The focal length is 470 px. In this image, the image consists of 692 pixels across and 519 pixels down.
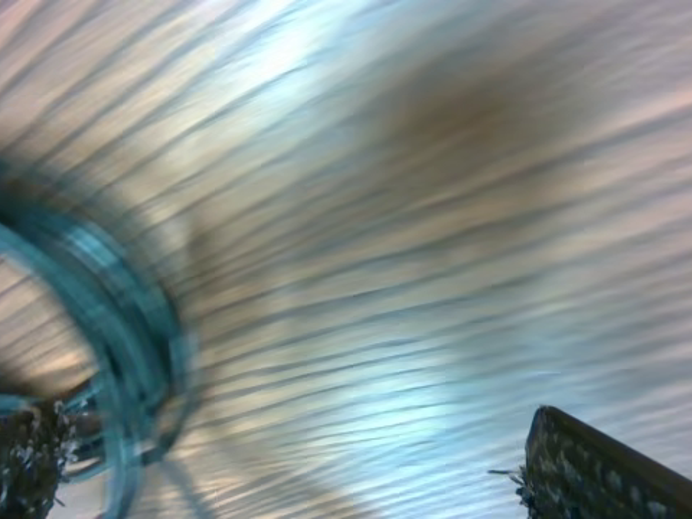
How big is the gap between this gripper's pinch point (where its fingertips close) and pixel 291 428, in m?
0.073

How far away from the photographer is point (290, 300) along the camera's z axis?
0.472 ft

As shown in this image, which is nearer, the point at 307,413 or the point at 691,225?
the point at 691,225

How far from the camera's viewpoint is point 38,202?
0.140 metres

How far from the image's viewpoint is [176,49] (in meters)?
0.120

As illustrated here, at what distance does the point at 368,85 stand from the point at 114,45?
70 mm

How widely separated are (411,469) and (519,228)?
0.090 m

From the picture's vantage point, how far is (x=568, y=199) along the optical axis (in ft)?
0.412

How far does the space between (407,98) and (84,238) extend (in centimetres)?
10.7

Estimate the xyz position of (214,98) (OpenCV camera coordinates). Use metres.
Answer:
(-0.036, -0.044, 0.124)

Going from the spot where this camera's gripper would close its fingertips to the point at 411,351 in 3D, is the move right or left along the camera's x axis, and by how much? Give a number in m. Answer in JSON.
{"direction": "right", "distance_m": 0.029}

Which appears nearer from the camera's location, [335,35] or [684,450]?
[335,35]

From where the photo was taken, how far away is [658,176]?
0.122 meters

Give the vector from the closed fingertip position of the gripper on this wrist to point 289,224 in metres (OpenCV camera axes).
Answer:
(-0.008, -0.045, 0.041)

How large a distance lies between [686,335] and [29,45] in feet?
0.656

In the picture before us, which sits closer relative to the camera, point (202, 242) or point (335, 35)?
point (335, 35)

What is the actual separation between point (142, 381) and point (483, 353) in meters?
0.112

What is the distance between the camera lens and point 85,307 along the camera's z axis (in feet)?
0.474

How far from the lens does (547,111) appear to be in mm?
118

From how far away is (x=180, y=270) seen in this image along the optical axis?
144 mm

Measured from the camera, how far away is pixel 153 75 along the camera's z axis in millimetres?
123

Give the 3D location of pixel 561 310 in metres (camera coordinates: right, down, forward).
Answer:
(0.060, 0.014, 0.137)

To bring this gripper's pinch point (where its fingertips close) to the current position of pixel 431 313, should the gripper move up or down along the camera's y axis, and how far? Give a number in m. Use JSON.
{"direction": "up", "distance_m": 0.019}

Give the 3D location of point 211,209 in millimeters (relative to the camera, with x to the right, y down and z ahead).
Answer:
(-40, -15, 136)
